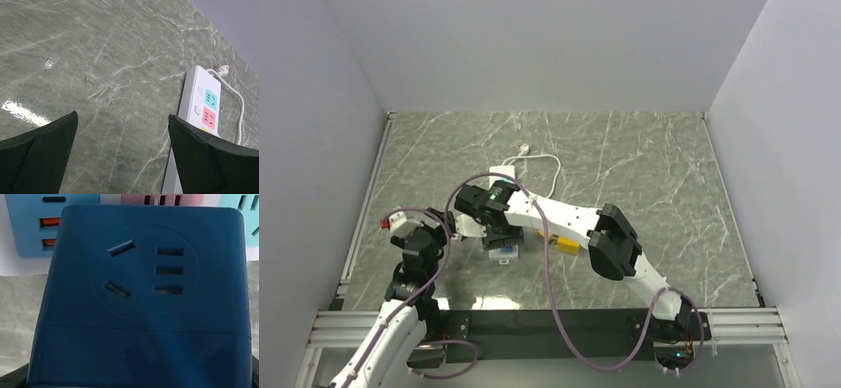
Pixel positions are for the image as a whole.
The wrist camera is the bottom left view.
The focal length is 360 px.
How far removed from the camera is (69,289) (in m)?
0.10

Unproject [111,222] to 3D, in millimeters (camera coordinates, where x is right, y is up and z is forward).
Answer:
(-5, 22, 114)

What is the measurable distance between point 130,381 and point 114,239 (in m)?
0.04

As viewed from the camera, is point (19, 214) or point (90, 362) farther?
point (19, 214)

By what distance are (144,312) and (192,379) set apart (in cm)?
2.2

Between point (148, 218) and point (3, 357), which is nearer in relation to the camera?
point (148, 218)

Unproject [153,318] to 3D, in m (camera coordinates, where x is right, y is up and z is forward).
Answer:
(0.007, -0.007, 0.097)

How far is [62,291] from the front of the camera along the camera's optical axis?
0.10 meters

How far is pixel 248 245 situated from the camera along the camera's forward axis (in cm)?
16.3

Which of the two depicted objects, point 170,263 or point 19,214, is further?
point 19,214

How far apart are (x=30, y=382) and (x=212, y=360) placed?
47 mm

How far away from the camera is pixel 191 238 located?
0.11m

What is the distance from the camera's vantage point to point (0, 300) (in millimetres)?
211

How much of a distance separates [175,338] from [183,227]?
0.04 metres

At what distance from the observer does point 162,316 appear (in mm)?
97

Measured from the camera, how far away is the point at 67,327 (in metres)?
0.10

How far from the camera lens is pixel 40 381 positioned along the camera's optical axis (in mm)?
92
